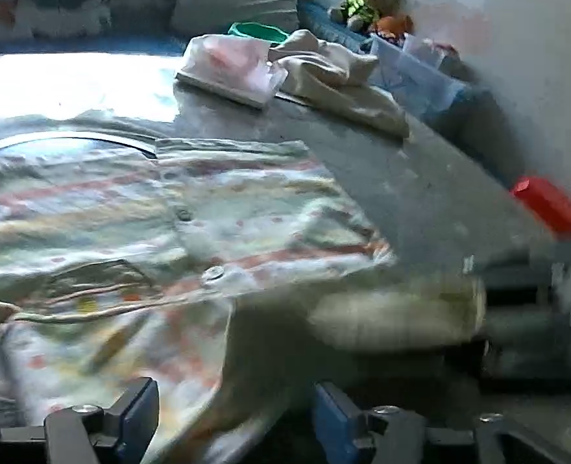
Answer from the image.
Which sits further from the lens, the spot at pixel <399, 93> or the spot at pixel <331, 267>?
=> spot at pixel <399, 93>
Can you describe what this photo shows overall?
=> A multicoloured striped piece of clothing is spread on a grey surface, with black gripper parts along the lower and right edges. Behind it are a crumpled beige cloth, a pale pinkish bundle and a bluish bin holding colourful items.
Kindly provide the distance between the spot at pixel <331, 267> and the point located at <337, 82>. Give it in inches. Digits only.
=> 16.4
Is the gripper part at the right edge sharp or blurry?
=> Blurry.
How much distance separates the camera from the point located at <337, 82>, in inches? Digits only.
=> 27.4
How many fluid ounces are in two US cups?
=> Two US cups contain 16 US fluid ounces.
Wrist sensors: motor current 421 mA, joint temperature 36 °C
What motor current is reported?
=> 421 mA
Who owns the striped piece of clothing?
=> The photo can't tell.
